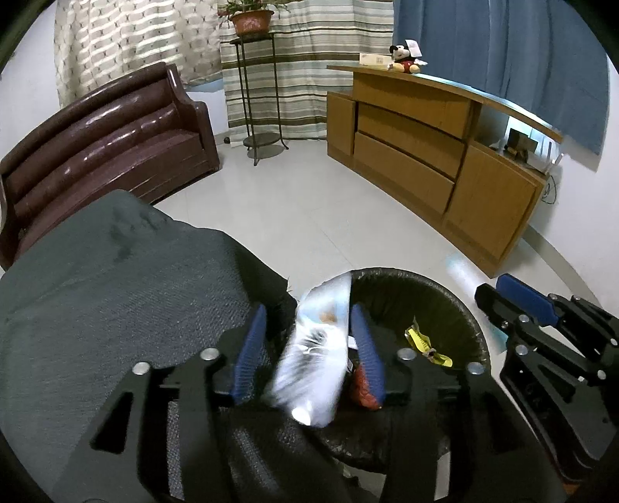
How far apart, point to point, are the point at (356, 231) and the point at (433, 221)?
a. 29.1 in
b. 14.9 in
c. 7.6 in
b
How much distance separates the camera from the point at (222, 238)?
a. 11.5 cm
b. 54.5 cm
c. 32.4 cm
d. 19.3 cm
d
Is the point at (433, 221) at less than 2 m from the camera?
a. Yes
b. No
a
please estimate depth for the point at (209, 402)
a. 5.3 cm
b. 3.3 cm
a
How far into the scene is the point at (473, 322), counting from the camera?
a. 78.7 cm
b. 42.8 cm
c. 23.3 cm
c
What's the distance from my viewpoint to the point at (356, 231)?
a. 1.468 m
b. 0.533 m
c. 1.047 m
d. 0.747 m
c
